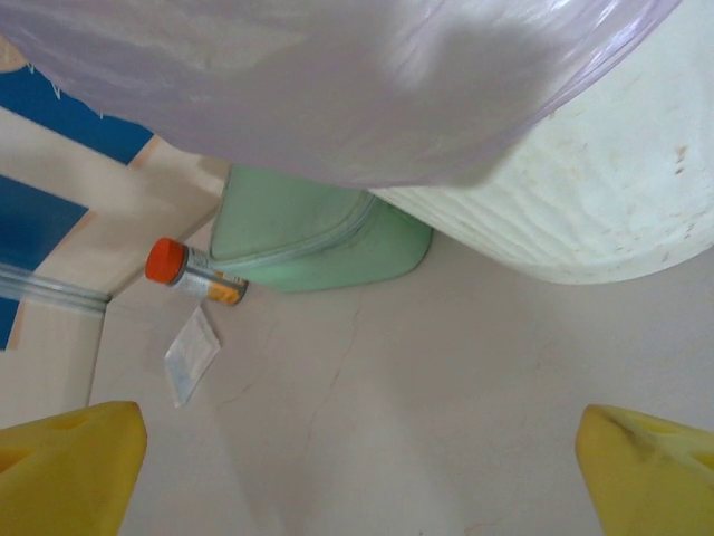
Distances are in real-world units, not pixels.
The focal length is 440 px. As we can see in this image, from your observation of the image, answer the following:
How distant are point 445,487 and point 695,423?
0.503ft

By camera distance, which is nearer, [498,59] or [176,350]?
[498,59]

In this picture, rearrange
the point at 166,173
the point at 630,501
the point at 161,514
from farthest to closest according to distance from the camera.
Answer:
the point at 166,173, the point at 161,514, the point at 630,501

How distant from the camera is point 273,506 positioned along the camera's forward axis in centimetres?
40.0

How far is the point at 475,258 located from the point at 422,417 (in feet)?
0.418

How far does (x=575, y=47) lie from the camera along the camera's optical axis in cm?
9.6

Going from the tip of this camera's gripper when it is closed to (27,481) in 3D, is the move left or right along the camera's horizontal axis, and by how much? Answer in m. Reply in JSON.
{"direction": "left", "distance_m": 0.049}

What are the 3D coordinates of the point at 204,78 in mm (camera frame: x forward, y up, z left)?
(95, 41, 33)

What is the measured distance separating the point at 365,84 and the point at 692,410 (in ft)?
0.801

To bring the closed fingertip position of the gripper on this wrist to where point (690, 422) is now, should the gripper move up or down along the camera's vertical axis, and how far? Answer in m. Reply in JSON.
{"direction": "down", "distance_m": 0.046}

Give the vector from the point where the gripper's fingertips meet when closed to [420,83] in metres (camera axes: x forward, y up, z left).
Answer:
(0.004, 0.075, -0.013)

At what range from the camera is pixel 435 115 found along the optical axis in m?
0.108

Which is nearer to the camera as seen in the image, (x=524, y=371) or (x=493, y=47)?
(x=493, y=47)

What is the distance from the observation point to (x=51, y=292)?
83.6cm

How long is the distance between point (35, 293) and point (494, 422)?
87.4 centimetres

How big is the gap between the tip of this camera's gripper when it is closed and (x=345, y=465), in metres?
0.297

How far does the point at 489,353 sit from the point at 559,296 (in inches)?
2.41

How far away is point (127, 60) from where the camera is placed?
0.095m

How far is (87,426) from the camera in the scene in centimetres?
7.8

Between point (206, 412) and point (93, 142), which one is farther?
point (93, 142)

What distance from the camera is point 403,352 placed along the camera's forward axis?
0.358m

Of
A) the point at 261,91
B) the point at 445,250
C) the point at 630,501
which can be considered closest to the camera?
the point at 630,501

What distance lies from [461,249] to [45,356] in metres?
0.816

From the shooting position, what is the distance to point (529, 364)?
11.34 inches

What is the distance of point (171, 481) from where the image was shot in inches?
20.53

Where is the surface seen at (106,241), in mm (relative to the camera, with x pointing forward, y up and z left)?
(755, 46, 430)

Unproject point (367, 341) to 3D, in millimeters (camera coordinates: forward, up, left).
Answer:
(387, -64, -11)
